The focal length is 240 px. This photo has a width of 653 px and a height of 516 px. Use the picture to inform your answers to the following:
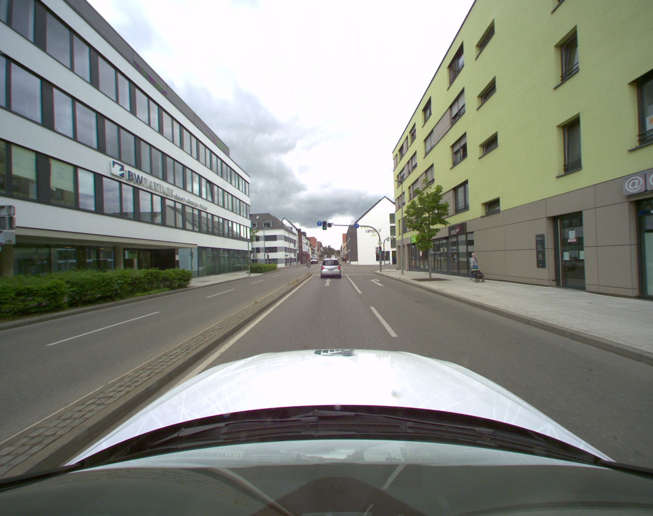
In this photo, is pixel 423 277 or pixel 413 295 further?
pixel 423 277

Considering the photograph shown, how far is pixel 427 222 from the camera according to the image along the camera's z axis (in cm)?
1513

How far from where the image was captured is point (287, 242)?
207 ft

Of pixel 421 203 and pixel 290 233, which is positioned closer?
pixel 421 203

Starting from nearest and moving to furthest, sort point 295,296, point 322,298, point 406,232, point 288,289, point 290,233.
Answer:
1. point 322,298
2. point 295,296
3. point 288,289
4. point 406,232
5. point 290,233

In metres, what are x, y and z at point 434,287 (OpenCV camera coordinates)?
(4.75, 1.39, 11.26)

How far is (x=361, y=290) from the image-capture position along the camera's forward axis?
449 inches

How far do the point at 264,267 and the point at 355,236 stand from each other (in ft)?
97.3

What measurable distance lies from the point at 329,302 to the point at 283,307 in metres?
1.59

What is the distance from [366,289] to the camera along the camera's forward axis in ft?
38.3

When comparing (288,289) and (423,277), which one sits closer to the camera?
(288,289)

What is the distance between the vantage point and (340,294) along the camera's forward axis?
10.5m

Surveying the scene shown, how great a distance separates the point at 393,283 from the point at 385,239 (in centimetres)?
3639

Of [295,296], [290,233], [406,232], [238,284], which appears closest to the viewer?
[295,296]

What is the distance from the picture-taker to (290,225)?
76.5 metres

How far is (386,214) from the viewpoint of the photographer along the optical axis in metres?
58.3

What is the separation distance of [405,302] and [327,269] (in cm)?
1046

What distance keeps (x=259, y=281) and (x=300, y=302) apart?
1059 centimetres

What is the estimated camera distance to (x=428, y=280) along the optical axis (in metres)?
14.2

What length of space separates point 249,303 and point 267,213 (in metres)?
56.8

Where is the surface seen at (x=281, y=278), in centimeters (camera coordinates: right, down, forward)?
(-433, 185, 2108)

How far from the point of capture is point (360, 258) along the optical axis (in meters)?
58.5

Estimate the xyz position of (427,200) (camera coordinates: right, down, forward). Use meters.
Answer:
(5.62, -3.24, 14.29)
